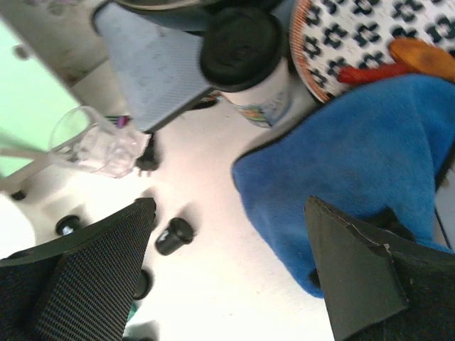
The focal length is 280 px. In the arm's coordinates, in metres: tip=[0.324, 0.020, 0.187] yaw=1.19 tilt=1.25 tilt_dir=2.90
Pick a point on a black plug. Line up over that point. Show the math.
Black plug: at (147, 163)
Going straight down, the gripper lands at: (276, 235)
Offset right in the image ≈ -0.175 m
Offset up in the image ≈ 0.104 m
Image right, in the arm's axes = (cos(yaw), sin(yaw)) = (cos(1.19), sin(1.19)) = (0.372, 0.928)
Image up, in the arm's axes = (-sin(yaw), cos(yaw)) = (-0.928, 0.372)
Move = offset right × image right + offset up × image up = -0.175 × (0.372, 0.928) + 0.104 × (-0.928, 0.372) = (-0.162, -0.124) m
Goal = tip + move = (0.324, 0.020) + (-0.162, -0.124) = (0.162, -0.104) m
Distance to move = √((-0.162)² + (-0.124)²) = 0.204 m
Lined up before moving (within 0.02 m)? 0.204 ≥ 0.02, so no
